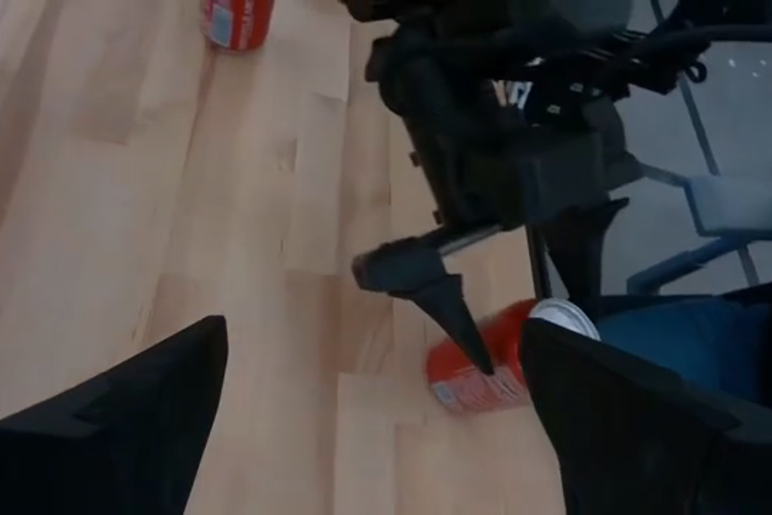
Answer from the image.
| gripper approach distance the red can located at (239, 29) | 14.1 inches |
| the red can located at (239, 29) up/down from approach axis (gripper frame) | up by 4.4 inches |
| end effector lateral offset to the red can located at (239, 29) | left by 4.1 inches |
